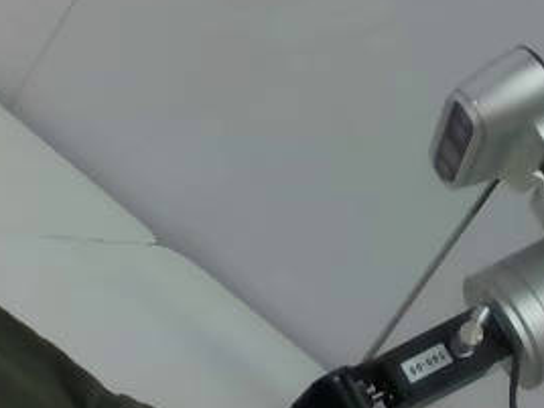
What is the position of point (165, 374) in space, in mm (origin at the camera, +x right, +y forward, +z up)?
(-61, 704, -97)

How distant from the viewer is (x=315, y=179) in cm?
93.2

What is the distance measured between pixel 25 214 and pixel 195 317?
0.135m

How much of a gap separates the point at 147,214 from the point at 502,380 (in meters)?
0.303

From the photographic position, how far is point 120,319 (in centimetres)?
74.2

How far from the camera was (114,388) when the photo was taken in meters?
0.636

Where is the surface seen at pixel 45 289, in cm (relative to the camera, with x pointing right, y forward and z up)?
(-13.1, 70.9, -5.0)

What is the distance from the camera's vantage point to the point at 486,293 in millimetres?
580

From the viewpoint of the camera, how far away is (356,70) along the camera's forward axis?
92.3 centimetres

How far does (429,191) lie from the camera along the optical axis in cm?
89.9

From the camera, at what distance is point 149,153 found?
0.987 meters

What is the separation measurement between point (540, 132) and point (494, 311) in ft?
0.286

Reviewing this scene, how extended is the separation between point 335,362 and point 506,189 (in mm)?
177

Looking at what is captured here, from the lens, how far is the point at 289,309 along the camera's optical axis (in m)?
0.936

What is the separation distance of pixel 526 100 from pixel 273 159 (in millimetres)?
380

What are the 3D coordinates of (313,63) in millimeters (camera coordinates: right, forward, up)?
(31, 936, 106)

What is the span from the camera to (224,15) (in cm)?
96.6

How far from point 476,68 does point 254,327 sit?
0.244 metres
